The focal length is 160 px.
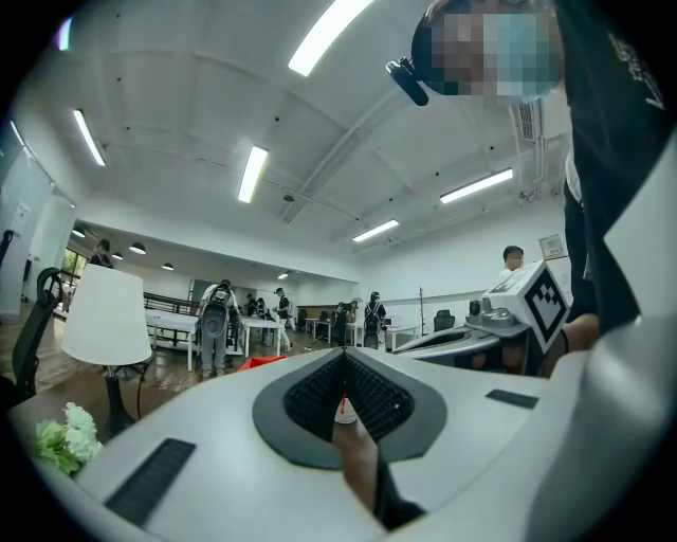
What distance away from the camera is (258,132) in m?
1.920

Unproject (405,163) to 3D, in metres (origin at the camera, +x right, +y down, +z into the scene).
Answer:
(1.139, -1.829, 2.366)

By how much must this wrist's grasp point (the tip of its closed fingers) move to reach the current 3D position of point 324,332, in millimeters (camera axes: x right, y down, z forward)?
(-540, 2115, 5042)

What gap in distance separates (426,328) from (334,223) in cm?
358.2

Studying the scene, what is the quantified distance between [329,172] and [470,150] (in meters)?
2.456

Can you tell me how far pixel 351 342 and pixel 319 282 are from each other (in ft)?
7.840

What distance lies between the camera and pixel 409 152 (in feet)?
7.090

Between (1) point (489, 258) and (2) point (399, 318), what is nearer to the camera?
(1) point (489, 258)

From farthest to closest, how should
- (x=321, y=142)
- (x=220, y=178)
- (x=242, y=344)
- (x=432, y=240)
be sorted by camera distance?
(x=432, y=240)
(x=242, y=344)
(x=220, y=178)
(x=321, y=142)

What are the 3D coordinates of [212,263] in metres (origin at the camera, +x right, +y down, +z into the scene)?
(-3.972, -0.177, 4.188)

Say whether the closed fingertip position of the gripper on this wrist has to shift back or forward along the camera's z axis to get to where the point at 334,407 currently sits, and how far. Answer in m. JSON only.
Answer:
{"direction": "back", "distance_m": 0.027}

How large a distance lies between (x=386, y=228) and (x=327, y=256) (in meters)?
2.005

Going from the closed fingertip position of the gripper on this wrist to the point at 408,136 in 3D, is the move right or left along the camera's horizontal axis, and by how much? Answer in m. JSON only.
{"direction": "right", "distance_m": 1.026}

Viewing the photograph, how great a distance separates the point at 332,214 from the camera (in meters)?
3.840

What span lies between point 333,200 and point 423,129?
7.268ft

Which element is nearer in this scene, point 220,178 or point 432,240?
point 220,178

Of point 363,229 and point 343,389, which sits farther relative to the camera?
point 363,229

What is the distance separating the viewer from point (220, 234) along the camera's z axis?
3.056m

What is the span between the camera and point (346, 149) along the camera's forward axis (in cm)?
221.0

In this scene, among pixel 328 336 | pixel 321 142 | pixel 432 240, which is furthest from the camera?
pixel 328 336

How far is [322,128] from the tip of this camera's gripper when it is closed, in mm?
2856

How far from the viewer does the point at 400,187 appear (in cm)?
295.5

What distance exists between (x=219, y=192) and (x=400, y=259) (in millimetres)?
4930

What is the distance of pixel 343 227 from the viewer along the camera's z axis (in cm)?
436.9

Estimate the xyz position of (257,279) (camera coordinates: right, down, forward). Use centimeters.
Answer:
(-274.3, 37.5, 496.5)

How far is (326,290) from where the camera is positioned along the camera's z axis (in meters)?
5.690

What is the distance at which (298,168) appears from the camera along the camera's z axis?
2.661 m
